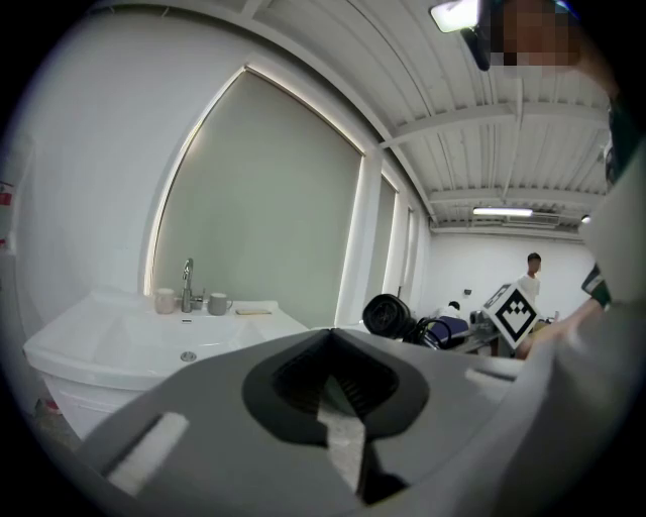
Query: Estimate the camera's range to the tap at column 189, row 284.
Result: 53.2cm
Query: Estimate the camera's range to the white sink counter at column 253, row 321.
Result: 67.6cm
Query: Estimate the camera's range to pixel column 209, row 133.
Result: 64.9cm
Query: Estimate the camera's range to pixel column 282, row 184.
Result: 104.3cm
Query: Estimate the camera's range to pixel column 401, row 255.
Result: 217.9cm
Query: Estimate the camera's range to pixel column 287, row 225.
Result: 110.4cm
